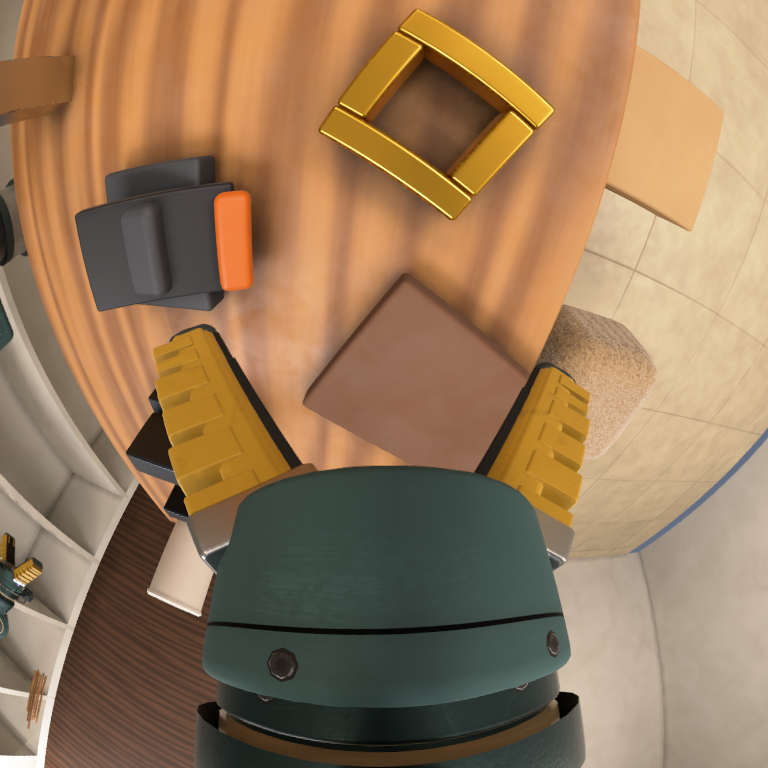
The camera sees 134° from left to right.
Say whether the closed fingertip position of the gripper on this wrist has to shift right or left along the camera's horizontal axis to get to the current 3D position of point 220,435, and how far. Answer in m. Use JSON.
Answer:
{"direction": "left", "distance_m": 0.034}

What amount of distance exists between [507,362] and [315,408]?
168 mm

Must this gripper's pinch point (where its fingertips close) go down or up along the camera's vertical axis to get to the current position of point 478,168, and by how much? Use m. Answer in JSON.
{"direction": "up", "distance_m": 0.113}

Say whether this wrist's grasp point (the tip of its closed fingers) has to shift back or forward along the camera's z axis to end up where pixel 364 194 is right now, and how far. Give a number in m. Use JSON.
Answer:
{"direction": "forward", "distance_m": 0.070}

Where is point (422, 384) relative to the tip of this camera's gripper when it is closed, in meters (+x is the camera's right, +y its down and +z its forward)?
(0.032, 0.004, 0.140)

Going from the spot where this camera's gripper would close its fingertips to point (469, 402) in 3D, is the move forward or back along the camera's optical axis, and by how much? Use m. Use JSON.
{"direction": "forward", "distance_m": 0.148}

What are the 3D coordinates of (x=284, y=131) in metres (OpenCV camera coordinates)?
(-0.064, -0.163, 0.161)

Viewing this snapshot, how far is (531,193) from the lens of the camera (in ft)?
0.569

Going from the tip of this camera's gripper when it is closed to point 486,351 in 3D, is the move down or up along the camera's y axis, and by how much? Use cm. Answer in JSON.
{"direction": "up", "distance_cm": 2.1}

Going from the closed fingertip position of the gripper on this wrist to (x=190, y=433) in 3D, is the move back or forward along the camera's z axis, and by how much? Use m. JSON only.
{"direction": "back", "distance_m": 0.053}

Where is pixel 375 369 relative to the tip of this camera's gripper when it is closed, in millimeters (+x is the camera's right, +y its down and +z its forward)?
(-5, -8, 135)

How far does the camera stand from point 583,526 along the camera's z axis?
2.107m

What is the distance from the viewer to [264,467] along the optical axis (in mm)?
62

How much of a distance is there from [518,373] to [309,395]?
0.176 metres

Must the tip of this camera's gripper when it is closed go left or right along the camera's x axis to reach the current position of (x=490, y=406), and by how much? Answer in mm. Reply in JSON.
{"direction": "right", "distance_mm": 92}

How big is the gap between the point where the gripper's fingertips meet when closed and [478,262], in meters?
0.140

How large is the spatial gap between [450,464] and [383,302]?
185 mm

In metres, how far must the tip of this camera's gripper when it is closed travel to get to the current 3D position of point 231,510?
0.076

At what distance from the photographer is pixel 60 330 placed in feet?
0.936

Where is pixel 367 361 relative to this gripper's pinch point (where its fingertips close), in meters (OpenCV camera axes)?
(-0.011, -0.014, 0.131)
